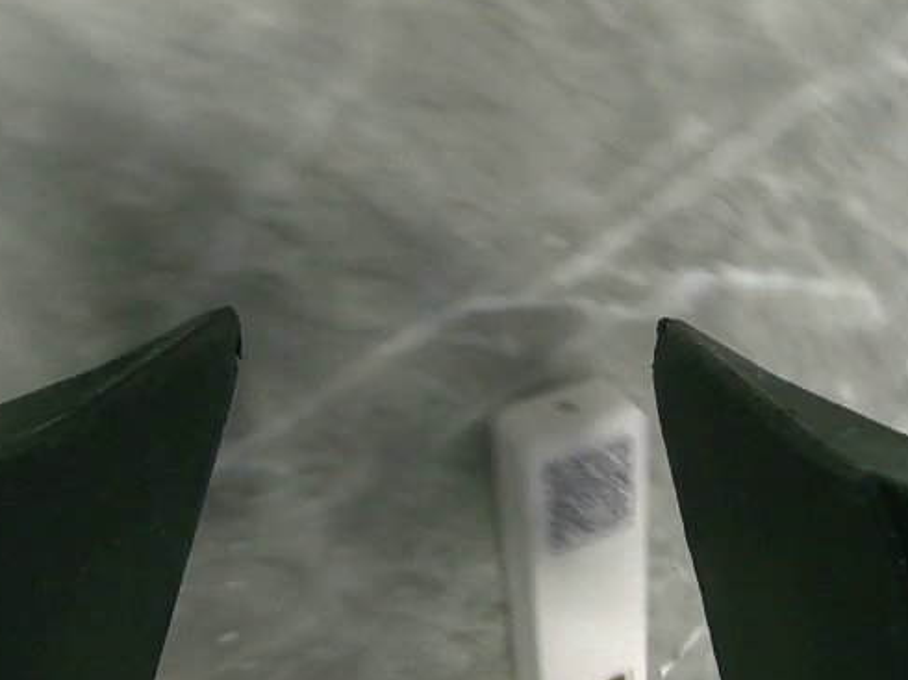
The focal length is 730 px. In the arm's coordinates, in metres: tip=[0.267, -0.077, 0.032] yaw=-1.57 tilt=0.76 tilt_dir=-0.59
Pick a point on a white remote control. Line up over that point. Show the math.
White remote control: at (573, 445)
Where the gripper would land: (403, 297)
Gap right in the picture ≈ 0.035 m
Gap up in the picture ≈ -0.036 m
Picture right, in the arm's axes = (cos(yaw), sin(yaw)) = (cos(-1.57), sin(-1.57)) = (0.001, -1.000)
Picture up, in the arm's axes = (-sin(yaw), cos(yaw)) = (1.000, 0.001)
Move = gap right * picture right + gap up * picture up = 0.035 * (0.001, -1.000) + (-0.036) * (1.000, 0.001) = (-0.036, -0.035) m
Goal = tip + move = (0.267, -0.077) + (-0.036, -0.035) = (0.231, -0.112) m
Distance to move = sqrt((-0.036)^2 + (-0.035)^2) = 0.050 m
Lined up before moving (within 0.02 m)? 0.050 >= 0.02, so no
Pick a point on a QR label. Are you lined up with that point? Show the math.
QR label: at (590, 486)
Where the gripper would land: (403, 297)
Gap right in the picture ≈ 0.040 m
Gap up in the picture ≈ -0.049 m
Picture right, in the arm's axes = (cos(yaw), sin(yaw)) = (cos(-1.57), sin(-1.57)) = (0.001, -1.000)
Picture up, in the arm's axes = (-sin(yaw), cos(yaw)) = (1.000, 0.001)
Move = gap right * picture right + gap up * picture up = 0.040 * (0.001, -1.000) + (-0.049) * (1.000, 0.001) = (-0.049, -0.040) m
Goal = tip + move = (0.267, -0.077) + (-0.049, -0.040) = (0.218, -0.117) m
Distance to move = sqrt((-0.049)^2 + (-0.040)^2) = 0.063 m
Lined up (within 0.02 m)? 0.063 >= 0.02, so no
